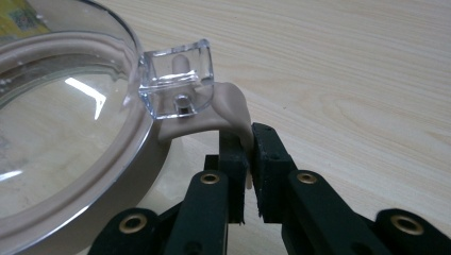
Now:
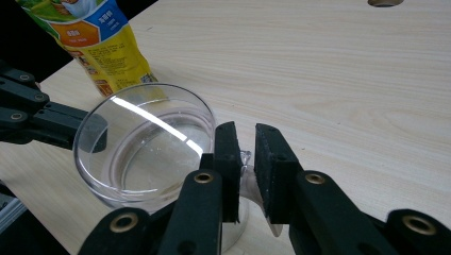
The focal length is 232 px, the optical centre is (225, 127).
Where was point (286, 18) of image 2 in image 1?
out of view
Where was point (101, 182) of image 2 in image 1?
out of view
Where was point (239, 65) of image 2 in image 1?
[173, 20]
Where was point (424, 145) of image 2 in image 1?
[375, 142]
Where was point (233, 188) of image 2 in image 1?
on the gripper
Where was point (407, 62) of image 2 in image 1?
[364, 45]
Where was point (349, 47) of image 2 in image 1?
[305, 19]
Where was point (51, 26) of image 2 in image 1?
out of view
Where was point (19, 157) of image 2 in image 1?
out of view
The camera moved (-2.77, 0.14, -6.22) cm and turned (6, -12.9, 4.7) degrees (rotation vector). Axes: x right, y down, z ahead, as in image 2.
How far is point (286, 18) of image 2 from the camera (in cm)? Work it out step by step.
Match in image 1: out of view, so can't triangulate
Depth by eye ≈ 41.0 cm
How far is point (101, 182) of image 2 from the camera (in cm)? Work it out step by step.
Match in image 1: out of view, so can't triangulate
Depth by eye ≈ 11.5 cm
